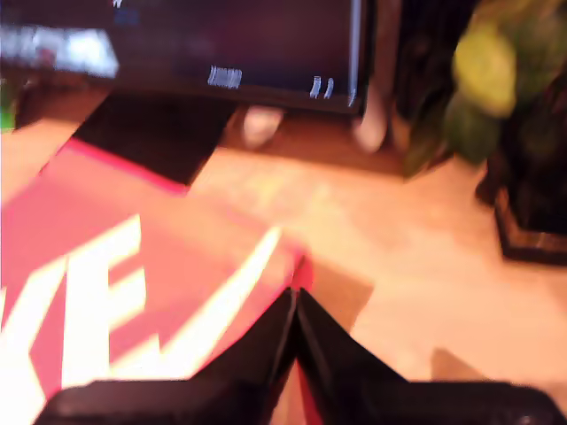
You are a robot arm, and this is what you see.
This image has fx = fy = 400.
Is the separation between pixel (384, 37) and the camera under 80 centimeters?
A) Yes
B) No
A
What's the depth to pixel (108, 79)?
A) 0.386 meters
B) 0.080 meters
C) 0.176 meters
A
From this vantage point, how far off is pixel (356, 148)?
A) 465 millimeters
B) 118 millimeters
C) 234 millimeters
A
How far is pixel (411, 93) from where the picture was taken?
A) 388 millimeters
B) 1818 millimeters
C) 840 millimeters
A
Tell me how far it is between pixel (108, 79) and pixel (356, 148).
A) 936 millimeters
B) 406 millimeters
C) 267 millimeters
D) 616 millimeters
C
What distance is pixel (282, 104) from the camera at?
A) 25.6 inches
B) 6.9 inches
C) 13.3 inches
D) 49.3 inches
C
